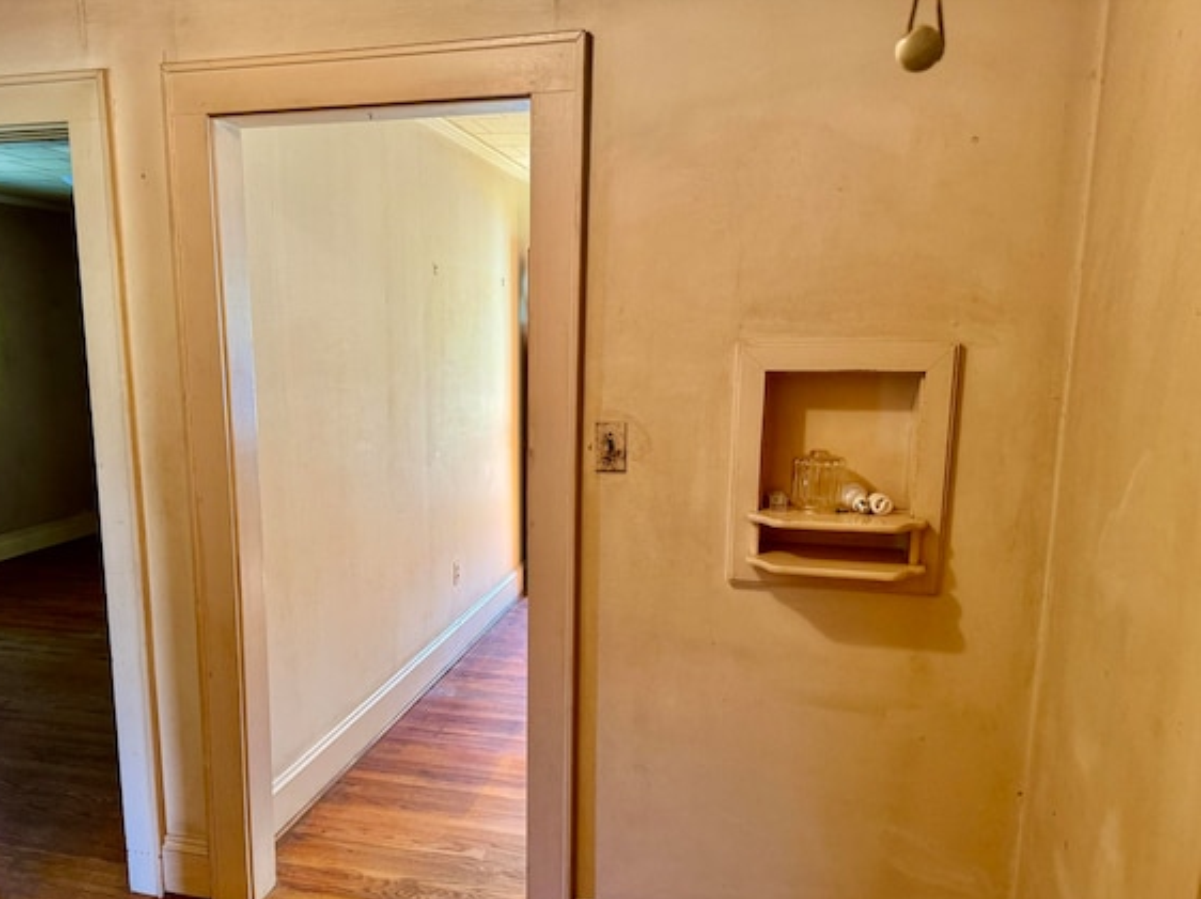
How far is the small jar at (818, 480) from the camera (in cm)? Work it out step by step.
Edge pixels: (818, 449), (818, 513)
Real size ≈ 13.9 cm
Apparent size = 513 − 449 = 64 px
Focal length ≈ 860 px
Distance from the camera = focal length × real size / apparent size = 860 × 13.9 / 64 = 186.8 cm
